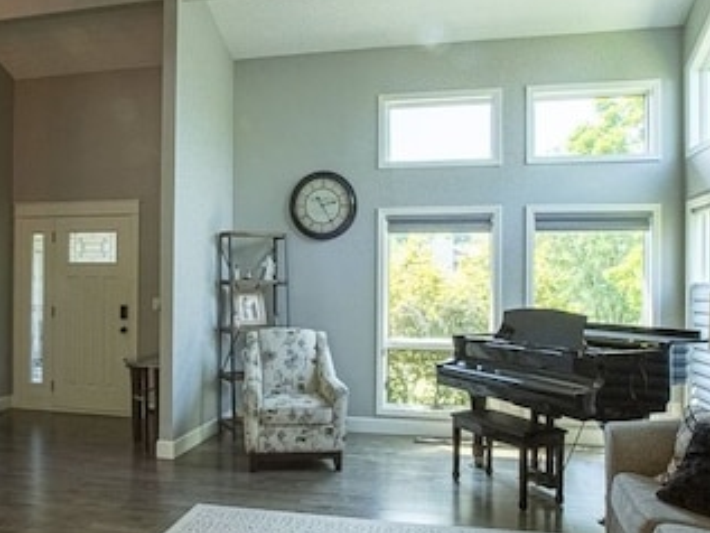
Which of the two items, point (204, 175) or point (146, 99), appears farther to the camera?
point (146, 99)

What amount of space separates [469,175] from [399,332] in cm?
152

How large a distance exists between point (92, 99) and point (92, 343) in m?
2.55

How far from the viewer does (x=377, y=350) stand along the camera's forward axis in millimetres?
5969

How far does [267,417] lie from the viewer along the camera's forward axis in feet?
15.4

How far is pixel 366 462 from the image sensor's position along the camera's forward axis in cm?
502

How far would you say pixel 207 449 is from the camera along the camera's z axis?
17.3ft

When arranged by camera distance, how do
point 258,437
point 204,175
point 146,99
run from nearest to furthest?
1. point 258,437
2. point 204,175
3. point 146,99

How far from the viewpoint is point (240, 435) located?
5.64 m

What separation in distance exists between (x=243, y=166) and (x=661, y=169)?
3.60 m

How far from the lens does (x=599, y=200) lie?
5.72 m

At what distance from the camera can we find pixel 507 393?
14.3 ft

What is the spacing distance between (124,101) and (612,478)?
5671 millimetres

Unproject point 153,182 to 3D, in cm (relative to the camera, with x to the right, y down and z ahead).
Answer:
(-207, -84, 658)

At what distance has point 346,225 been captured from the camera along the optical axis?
602cm

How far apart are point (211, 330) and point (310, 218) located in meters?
1.36

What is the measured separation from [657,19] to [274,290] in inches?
153

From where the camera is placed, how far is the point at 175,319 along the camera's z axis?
5.00 meters

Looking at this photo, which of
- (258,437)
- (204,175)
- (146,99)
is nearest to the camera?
(258,437)

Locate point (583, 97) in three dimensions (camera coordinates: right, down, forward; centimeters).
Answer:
(191, -142, 584)

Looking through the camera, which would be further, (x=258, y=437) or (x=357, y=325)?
(x=357, y=325)

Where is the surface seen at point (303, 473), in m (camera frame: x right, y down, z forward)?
(-0.39, 1.50, 4.71)

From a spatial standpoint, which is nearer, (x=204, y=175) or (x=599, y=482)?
(x=599, y=482)
